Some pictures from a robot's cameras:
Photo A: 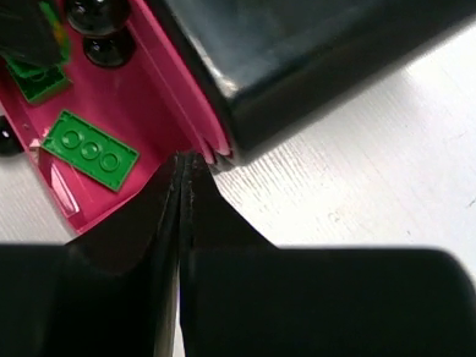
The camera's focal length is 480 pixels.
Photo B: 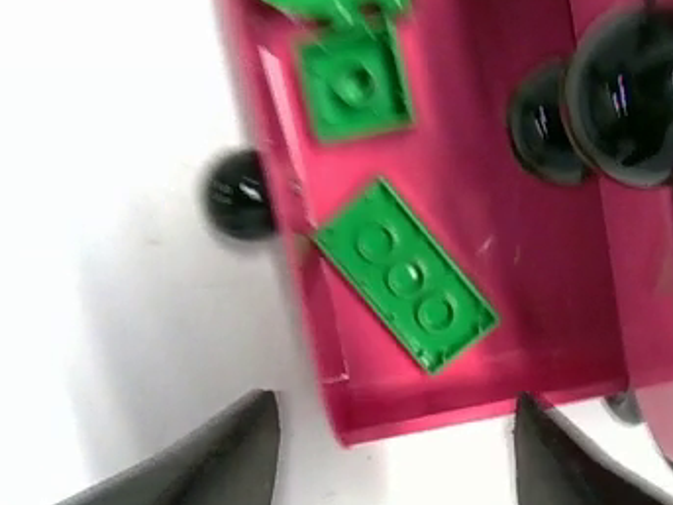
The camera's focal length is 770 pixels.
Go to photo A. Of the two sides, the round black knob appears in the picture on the left.
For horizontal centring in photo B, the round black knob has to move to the left.
